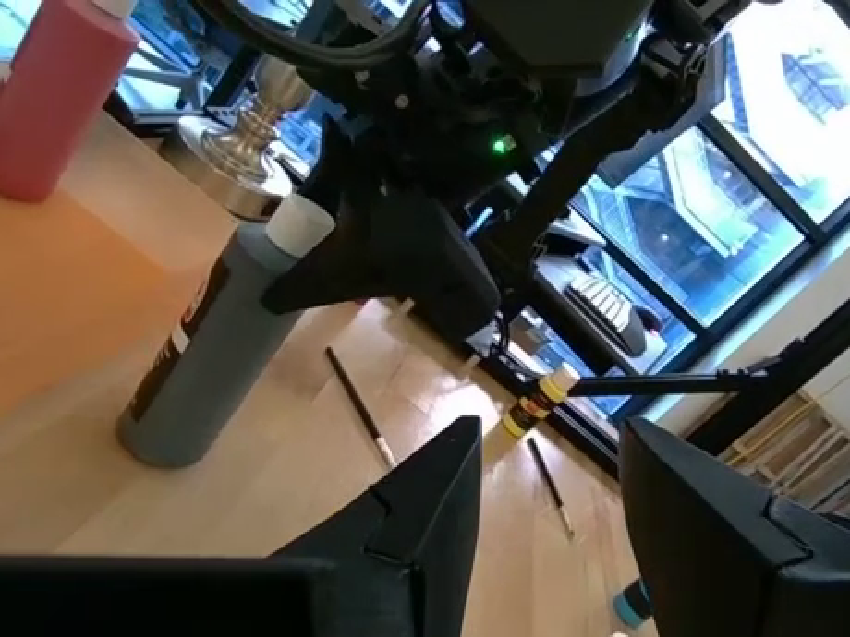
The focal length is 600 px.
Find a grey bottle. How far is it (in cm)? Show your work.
Pixel: (226, 335)
Edge pixels: (188, 308), (268, 358)
Size in the image = sqrt((268 - 188)^2 + (358 - 308)^2) = 94 px
Actual size: about 4.6 cm
Distance from the camera = focal length * actual size / size in the image = 600 * 4.6 / 94 = 29.4 cm
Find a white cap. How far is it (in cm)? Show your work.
Pixel: (300, 224)
Edge pixels: (278, 246), (317, 206)
Size in the image = sqrt((317 - 278)^2 + (246 - 206)^2) = 56 px
Actual size: about 2.7 cm
Distance from the camera = focal length * actual size / size in the image = 600 * 2.7 / 56 = 28.9 cm
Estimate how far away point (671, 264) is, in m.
3.604
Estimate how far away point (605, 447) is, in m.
0.828
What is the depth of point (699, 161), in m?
3.401
